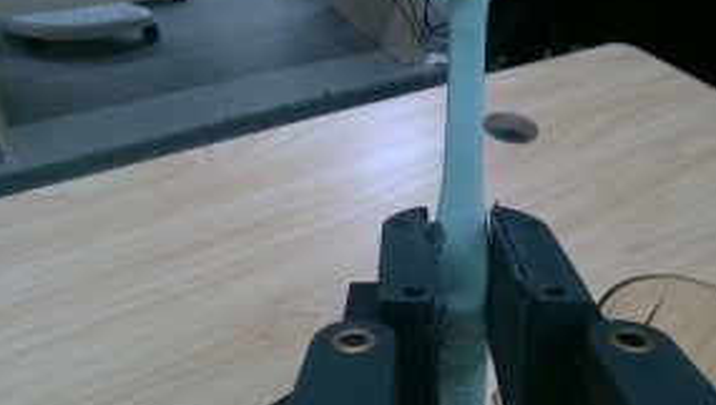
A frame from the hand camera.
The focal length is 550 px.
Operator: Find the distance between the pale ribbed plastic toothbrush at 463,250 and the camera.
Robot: 4.0 in
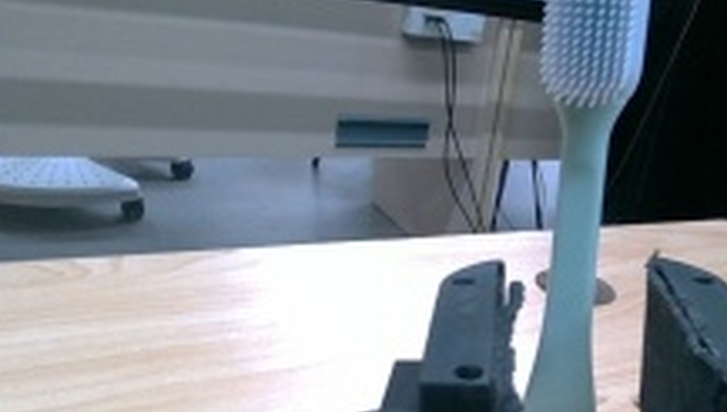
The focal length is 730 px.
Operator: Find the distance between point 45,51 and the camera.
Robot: 51.1 in
